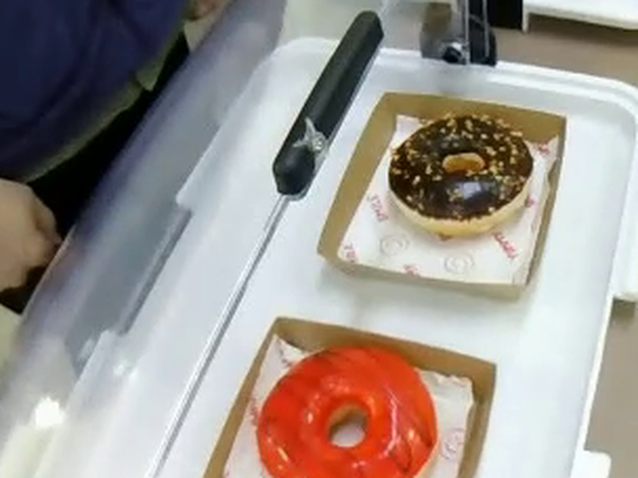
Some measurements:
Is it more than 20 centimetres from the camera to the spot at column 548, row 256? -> yep
